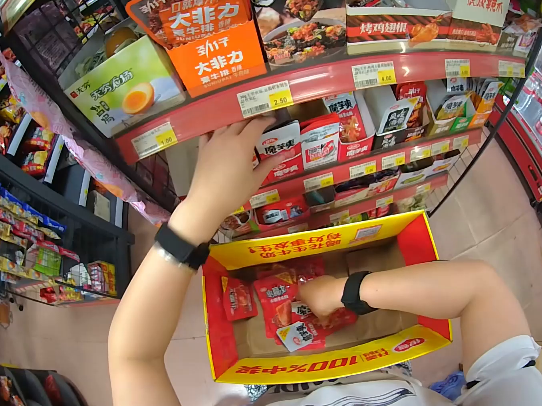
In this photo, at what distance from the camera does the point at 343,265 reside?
489mm

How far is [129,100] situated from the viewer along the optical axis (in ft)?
0.753

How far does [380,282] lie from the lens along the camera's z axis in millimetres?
276

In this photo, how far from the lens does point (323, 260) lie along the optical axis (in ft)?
1.675

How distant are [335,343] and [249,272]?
0.777 feet

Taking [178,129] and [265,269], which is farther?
[265,269]

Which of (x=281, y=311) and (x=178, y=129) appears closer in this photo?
(x=178, y=129)

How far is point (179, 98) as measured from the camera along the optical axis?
25.2 centimetres

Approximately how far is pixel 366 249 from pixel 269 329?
269 millimetres

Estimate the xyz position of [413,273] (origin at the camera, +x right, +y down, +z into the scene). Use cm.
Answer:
(17.8, 8.8, 26.2)

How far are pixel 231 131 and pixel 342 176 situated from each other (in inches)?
11.48

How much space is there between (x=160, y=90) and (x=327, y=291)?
1.146 ft

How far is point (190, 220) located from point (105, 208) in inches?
51.09

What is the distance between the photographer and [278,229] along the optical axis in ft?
2.270

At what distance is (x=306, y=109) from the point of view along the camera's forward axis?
537 millimetres

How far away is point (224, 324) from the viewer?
0.337 m

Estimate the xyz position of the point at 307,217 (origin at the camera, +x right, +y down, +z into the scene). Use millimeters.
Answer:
(103, 41, 684)

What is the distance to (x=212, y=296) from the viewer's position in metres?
0.334

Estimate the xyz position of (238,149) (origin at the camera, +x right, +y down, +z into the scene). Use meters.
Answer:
(-0.033, -0.055, 0.249)

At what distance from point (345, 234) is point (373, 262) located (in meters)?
0.180
